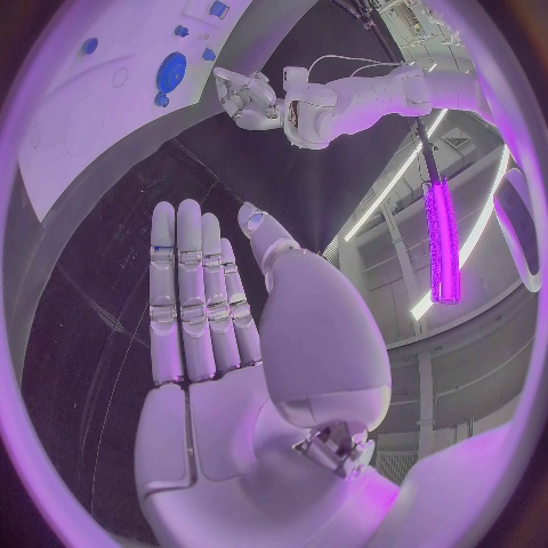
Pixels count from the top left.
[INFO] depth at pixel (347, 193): 110.7 centimetres
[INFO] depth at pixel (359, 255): 269.7 centimetres
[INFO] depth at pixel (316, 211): 116.9 centimetres
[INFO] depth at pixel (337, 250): 203.8 centimetres
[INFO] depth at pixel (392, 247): 222.1 centimetres
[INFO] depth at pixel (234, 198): 96.9 centimetres
